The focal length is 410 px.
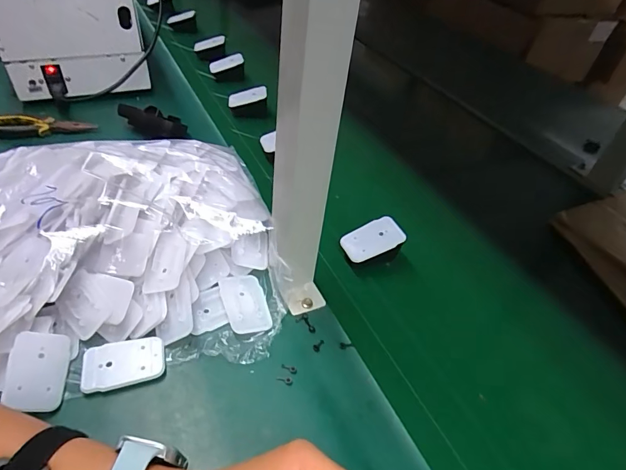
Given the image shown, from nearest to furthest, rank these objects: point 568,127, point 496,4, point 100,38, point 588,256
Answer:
point 588,256 → point 100,38 → point 568,127 → point 496,4

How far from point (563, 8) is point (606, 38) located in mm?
187

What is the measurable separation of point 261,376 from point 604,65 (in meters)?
1.716

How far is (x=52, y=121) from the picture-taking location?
0.622 metres

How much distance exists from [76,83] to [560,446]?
0.824 metres

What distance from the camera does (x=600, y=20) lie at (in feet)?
4.665

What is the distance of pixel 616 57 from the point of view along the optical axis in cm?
151.5

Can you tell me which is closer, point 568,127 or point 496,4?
point 568,127

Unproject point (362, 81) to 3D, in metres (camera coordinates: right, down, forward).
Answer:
(0.161, -0.506, 1.353)

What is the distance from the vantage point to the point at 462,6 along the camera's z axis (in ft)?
4.579

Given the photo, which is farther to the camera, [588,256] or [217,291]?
[588,256]

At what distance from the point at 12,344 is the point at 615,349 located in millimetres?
580

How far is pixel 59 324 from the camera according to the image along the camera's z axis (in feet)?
1.244

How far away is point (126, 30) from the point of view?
2.194ft

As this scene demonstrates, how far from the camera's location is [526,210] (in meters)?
1.158

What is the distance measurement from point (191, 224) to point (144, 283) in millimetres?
75

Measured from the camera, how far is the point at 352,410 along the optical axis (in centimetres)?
35.0

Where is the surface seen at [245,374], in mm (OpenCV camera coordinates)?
(-61, 126, 364)

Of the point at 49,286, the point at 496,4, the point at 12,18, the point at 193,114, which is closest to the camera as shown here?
the point at 49,286

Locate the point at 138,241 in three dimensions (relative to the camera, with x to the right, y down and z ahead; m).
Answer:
(-0.176, 0.006, 0.401)

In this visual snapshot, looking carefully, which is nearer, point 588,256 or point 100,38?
point 588,256

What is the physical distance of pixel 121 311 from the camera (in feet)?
1.226

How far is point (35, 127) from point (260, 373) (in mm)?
538
